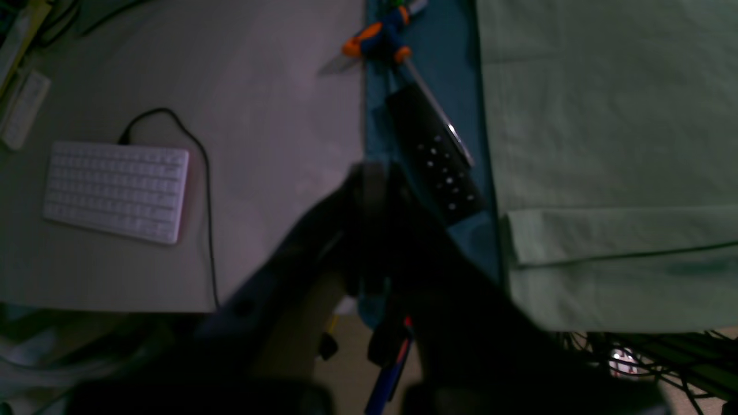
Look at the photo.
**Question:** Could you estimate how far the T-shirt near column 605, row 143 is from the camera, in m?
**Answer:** 0.273 m

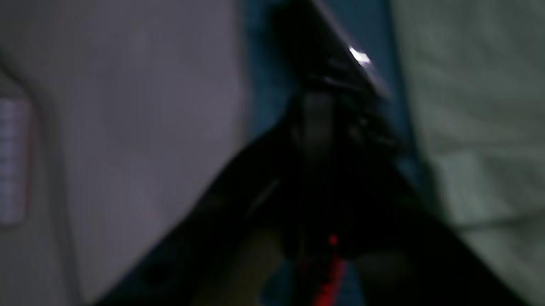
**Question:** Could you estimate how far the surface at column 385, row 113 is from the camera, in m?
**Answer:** 0.272 m

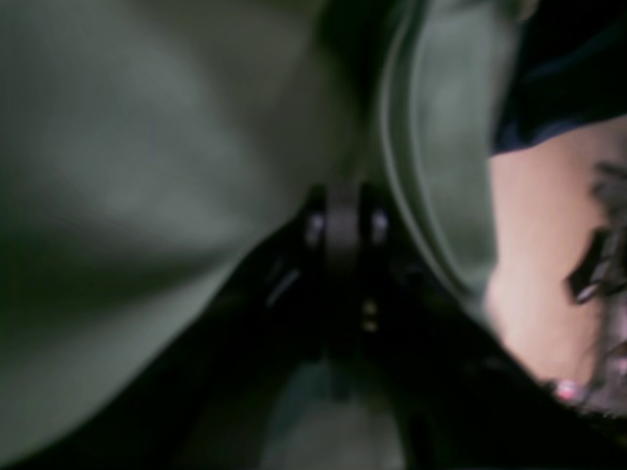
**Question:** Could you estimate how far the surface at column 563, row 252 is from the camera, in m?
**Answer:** 1.516 m

